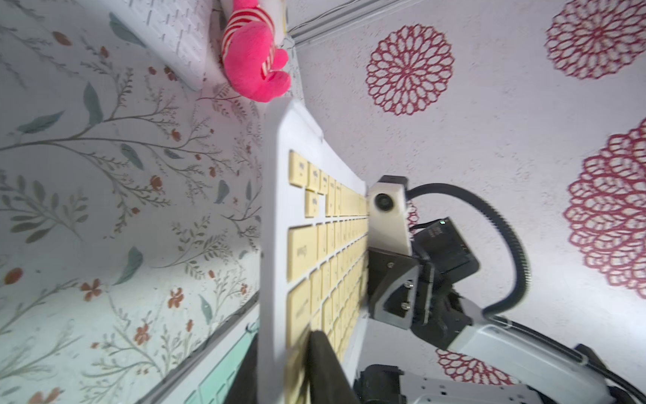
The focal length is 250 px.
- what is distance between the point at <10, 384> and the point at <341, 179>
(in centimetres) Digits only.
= 18.3
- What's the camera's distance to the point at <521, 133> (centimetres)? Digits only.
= 63.4
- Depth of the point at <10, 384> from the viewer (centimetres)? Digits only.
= 9.9
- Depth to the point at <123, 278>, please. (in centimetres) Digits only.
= 15.3
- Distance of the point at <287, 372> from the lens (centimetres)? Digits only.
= 6.9
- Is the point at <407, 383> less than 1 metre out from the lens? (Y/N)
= Y.
